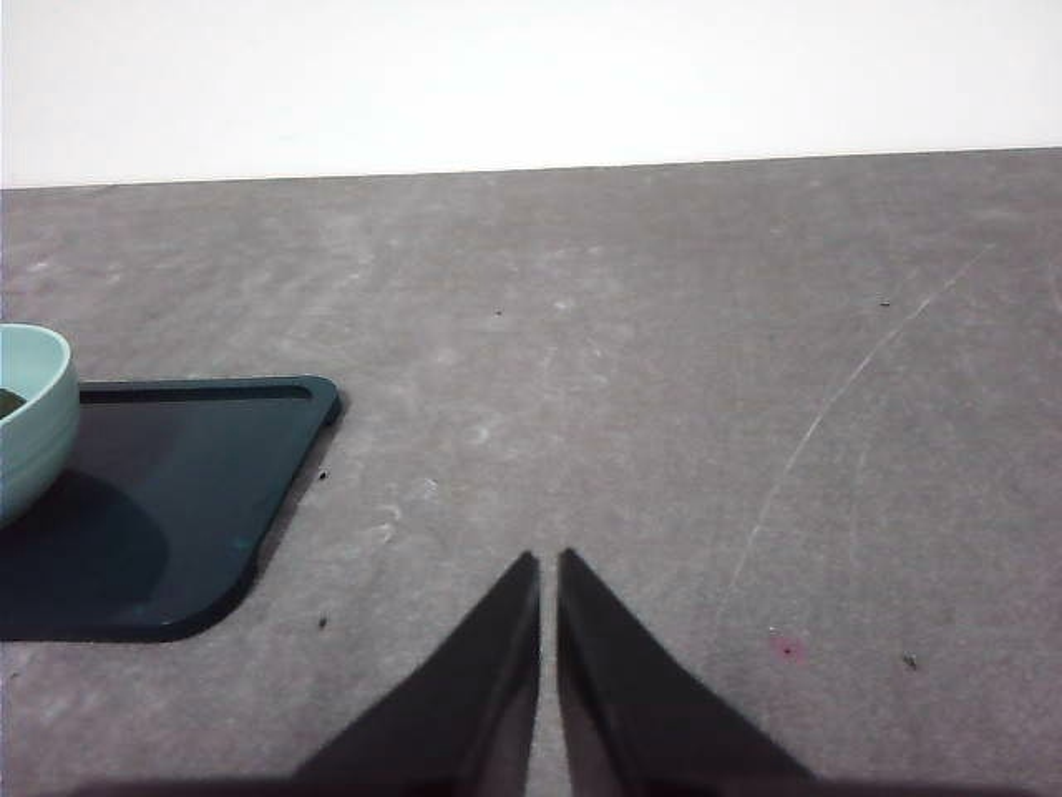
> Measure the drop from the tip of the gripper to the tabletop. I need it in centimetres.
11.4
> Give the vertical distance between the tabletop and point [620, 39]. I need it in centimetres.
10.3
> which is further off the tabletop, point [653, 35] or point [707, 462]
point [653, 35]
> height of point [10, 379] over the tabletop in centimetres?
4.0
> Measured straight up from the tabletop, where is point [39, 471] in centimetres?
3.6
